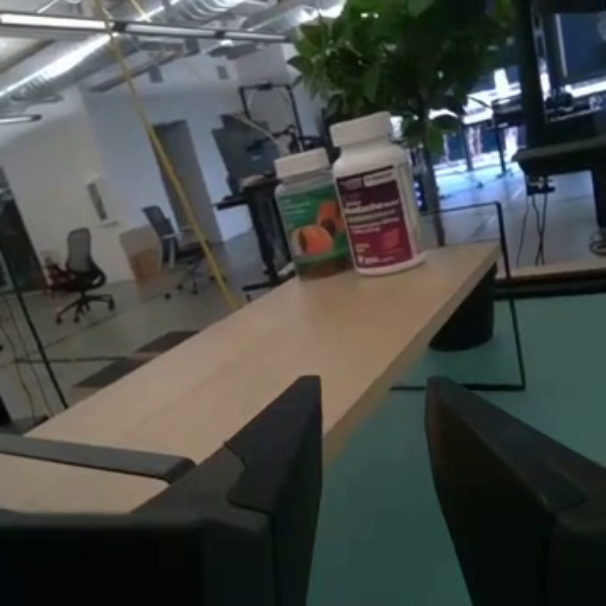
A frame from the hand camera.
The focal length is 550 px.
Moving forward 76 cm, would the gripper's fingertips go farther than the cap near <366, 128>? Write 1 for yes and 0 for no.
1
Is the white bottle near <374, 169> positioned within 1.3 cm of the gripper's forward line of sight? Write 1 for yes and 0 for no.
0
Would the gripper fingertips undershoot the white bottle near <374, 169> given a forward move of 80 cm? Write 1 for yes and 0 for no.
0
